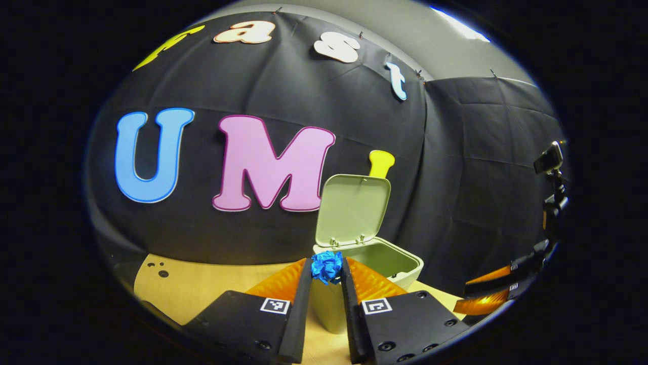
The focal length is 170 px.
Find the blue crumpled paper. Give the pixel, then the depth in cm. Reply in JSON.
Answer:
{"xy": [327, 267], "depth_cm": 12.6}

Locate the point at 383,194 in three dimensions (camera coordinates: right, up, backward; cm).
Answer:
(15.1, -1.8, -39.9)

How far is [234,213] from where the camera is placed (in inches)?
16.65

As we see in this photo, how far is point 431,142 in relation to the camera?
2.558 feet

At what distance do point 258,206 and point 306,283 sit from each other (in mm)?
406

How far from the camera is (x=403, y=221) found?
852 millimetres

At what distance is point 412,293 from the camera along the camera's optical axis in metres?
0.062

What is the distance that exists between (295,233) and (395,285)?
1.623ft

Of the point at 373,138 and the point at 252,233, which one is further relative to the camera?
the point at 373,138

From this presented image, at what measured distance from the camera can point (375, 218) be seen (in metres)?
0.408

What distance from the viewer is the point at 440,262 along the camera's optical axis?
0.661 m

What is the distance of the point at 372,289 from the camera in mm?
81

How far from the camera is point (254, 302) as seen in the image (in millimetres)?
57

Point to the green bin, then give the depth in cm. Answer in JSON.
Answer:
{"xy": [385, 261], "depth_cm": 36.5}

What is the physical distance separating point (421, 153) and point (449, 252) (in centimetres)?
66.1

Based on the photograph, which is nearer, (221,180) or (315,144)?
(221,180)

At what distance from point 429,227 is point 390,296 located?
2.936 feet

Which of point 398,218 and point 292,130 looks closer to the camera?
point 292,130

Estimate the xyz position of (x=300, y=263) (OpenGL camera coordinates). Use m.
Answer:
(-0.022, -0.076, -0.129)
